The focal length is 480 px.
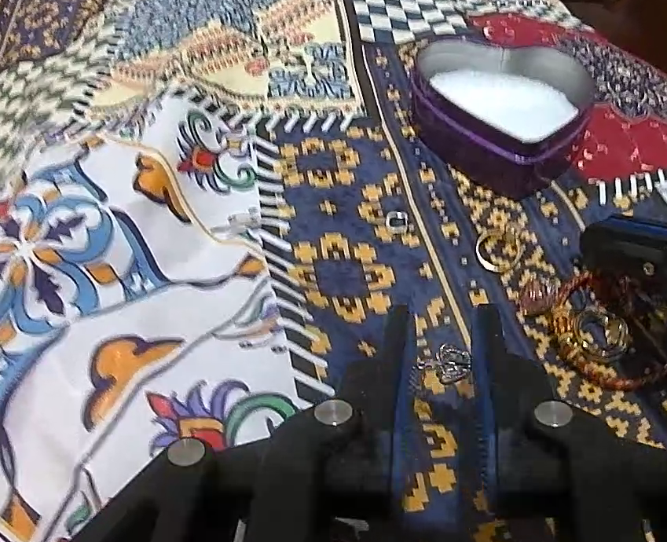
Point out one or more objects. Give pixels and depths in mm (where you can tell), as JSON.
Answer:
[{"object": "purple heart-shaped tin", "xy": [508, 157], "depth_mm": 197}, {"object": "small silver charm", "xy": [447, 363], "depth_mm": 167}, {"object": "small silver ring", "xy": [396, 220]}]

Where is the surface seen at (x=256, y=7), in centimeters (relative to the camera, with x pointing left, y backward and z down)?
(6.2, -29.9, -17.8)

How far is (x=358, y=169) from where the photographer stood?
0.230 metres

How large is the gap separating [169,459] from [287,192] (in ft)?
0.515

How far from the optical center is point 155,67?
9.99 inches

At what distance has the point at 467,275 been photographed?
7.49 inches

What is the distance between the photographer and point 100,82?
257 millimetres

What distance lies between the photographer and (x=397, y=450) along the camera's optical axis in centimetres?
7.8

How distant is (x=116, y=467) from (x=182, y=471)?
0.198ft

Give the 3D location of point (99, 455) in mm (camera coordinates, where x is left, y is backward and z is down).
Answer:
(68, -118, 53)

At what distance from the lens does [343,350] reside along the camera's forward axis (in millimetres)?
156

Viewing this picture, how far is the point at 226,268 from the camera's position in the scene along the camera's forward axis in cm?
18.1

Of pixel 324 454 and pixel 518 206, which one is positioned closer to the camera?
pixel 324 454

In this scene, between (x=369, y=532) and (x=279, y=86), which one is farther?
(x=279, y=86)

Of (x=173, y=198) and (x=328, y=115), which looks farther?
(x=328, y=115)

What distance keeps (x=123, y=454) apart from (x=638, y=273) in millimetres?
170

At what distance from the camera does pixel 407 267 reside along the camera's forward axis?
19.5 cm

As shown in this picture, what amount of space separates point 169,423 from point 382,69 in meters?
0.241
